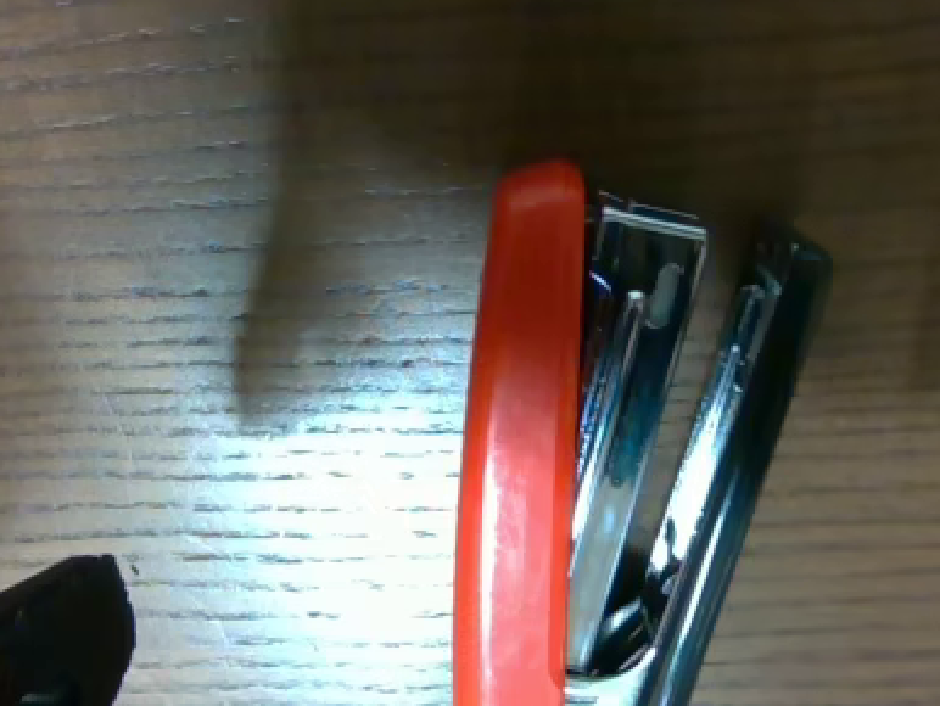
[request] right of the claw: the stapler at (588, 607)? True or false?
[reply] true
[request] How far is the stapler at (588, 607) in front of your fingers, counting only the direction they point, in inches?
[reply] 0.5 in.
